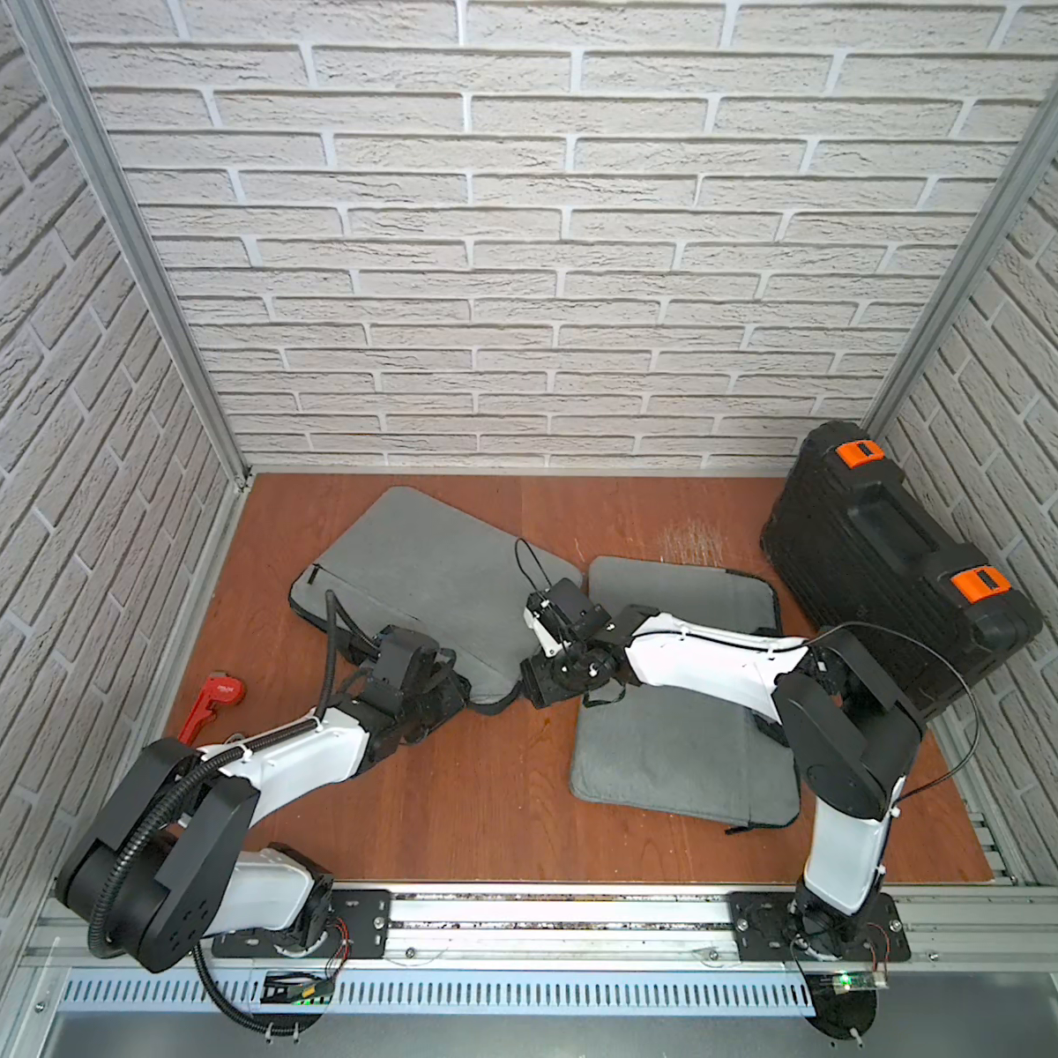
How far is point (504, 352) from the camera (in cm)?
107.4
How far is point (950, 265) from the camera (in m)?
0.945
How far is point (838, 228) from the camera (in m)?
0.911
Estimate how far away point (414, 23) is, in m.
0.722
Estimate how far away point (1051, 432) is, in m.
0.795
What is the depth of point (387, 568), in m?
1.036
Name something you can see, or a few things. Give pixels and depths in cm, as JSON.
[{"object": "black plastic tool case", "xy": [853, 547], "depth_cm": 87.7}]
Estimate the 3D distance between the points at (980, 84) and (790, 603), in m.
0.718
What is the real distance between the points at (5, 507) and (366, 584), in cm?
46.9
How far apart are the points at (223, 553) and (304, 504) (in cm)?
16.3
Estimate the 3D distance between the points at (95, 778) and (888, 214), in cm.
133.1
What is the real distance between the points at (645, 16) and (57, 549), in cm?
92.4
